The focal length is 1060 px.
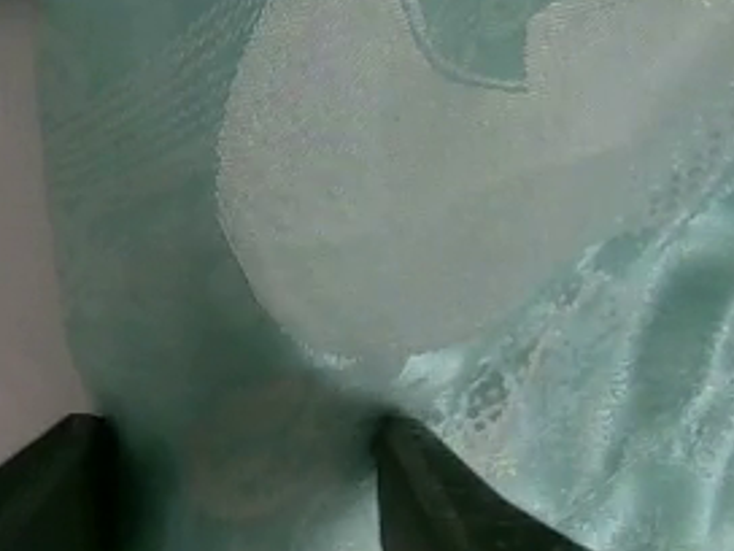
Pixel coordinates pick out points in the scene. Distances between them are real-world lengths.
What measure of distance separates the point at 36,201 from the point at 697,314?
0.300ft

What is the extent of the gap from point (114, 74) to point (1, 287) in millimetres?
37

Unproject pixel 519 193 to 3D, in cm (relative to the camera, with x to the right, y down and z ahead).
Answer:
(1.8, -1.0, 12.7)

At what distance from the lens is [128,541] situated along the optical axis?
136 millimetres

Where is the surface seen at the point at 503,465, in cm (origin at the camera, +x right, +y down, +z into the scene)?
(1.8, 2.6, 14.5)

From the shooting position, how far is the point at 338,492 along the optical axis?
132 mm

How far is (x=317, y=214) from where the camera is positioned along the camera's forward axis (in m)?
0.118

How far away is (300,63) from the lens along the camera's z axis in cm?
11.1

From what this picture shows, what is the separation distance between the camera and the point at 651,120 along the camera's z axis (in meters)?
0.131

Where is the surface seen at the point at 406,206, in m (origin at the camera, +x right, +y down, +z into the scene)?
(0.004, -0.008, 0.122)

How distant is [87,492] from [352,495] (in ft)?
0.110

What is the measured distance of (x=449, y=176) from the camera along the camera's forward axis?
0.123 m

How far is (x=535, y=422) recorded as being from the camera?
14.6 cm

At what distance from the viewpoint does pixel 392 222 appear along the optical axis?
0.122 metres

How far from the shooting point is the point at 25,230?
133 mm

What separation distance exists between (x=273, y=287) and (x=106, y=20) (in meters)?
0.034

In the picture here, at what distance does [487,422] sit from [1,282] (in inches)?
2.61

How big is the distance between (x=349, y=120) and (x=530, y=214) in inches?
1.05
